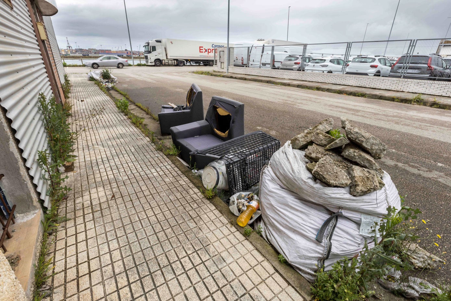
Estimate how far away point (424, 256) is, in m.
1.998
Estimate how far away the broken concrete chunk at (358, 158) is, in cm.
204.7
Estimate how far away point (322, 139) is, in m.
2.238
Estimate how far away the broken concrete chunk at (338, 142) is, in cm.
211.7
